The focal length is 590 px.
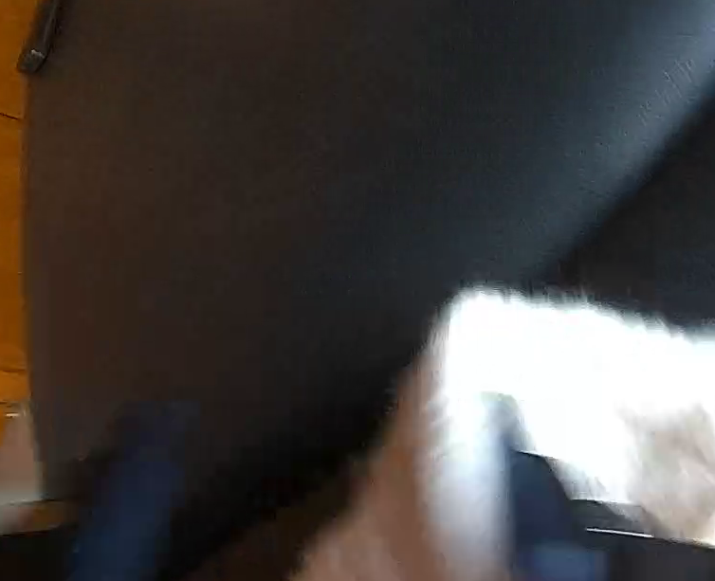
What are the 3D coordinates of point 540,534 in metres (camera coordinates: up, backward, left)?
(-0.039, -0.083, -0.029)

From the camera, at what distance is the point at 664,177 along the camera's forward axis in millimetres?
124

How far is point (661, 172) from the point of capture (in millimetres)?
125

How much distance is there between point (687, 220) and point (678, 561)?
8.1cm

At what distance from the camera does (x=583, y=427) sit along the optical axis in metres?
0.11

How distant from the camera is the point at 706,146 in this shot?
0.387 feet

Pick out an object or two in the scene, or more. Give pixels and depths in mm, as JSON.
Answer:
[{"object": "sweater", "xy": [654, 436], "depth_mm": 104}]

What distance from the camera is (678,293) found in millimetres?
118

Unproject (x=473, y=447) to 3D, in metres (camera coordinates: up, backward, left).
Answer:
(-0.029, -0.103, -0.021)

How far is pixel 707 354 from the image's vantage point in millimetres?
111

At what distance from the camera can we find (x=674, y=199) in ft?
0.40

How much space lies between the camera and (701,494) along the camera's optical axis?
9.5 cm
